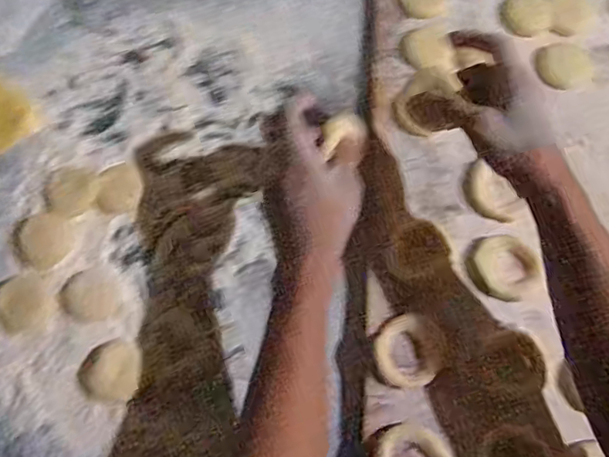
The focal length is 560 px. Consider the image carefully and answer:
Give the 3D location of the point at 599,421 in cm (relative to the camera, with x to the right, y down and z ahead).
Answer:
(21.9, 14.3, 41.8)

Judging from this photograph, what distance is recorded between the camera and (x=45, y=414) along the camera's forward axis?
20.98 inches

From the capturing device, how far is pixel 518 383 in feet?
1.69

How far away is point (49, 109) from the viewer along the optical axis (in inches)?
24.55

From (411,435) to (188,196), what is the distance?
319 mm

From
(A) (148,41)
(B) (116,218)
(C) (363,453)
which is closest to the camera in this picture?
(C) (363,453)

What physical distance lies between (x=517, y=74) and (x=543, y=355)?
309 millimetres

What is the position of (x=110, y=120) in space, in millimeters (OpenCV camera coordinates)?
(-213, -120, 618)

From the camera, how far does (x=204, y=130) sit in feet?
2.02

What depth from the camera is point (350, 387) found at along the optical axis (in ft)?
1.70

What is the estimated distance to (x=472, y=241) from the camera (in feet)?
1.80

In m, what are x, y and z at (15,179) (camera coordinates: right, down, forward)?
(-0.303, -0.053, 0.598)

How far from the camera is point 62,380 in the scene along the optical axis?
0.54m

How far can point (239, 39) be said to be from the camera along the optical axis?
643 mm

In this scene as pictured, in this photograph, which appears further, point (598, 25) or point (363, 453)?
point (598, 25)

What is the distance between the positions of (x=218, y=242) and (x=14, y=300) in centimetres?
20.2

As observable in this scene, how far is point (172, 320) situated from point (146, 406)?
80 mm

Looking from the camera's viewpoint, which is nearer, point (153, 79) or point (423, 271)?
point (423, 271)

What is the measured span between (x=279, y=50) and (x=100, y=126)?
216 mm

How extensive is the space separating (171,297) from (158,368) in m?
0.07

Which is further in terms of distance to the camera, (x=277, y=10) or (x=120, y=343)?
(x=277, y=10)

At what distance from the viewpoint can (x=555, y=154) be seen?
406 millimetres

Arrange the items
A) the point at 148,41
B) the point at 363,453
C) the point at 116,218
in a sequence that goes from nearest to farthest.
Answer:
the point at 363,453
the point at 116,218
the point at 148,41
